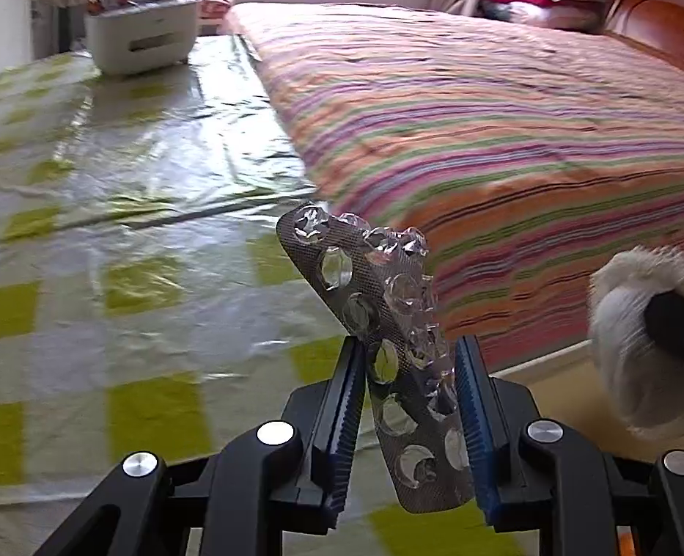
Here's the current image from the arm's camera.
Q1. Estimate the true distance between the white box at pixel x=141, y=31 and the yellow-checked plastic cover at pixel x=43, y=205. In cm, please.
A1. Approximately 40.9 centimetres.

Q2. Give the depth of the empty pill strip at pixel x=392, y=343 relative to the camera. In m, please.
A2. I'd say 0.118 metres.

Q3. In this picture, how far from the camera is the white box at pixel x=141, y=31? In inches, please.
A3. It's roughly 23.8 inches from the lens.

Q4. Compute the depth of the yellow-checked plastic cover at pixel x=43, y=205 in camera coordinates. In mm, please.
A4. I'd estimate 359 millimetres.

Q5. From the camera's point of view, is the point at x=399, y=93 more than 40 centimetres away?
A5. yes

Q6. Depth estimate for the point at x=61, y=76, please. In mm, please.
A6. 671 millimetres.

